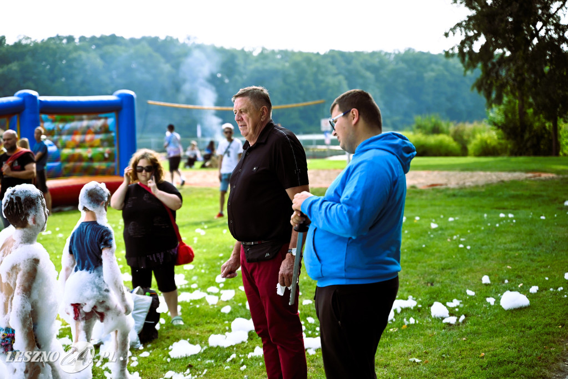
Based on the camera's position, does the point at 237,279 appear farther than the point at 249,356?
Yes

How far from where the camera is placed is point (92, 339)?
14.5 ft

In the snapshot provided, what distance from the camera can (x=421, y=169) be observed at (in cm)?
2259

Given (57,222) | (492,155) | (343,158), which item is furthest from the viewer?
(343,158)

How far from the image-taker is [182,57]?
262ft

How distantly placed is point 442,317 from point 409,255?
8.03 ft

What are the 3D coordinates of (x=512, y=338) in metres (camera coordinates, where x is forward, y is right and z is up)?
(4.42, 1.94, -1.26)

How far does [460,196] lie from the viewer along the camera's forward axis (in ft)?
43.4

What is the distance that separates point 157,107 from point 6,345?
232 ft

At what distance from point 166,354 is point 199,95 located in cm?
7334

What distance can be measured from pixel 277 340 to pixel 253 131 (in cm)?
130

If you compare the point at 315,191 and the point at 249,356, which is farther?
the point at 315,191

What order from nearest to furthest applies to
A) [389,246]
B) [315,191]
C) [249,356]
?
[389,246] < [249,356] < [315,191]

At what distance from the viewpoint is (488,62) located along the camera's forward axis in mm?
13984

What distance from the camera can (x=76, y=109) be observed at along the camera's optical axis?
46.3 feet

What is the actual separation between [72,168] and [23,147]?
462 cm

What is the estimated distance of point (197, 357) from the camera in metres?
4.53

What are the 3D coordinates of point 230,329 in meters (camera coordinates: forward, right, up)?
(5.12, -0.52, -1.38)

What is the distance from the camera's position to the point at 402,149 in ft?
8.46

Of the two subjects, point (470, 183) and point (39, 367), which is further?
point (470, 183)

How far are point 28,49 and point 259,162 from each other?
39.1 metres

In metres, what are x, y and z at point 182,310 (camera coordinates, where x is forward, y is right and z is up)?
(5.71, -1.11, -1.32)

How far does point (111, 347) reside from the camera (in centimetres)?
382
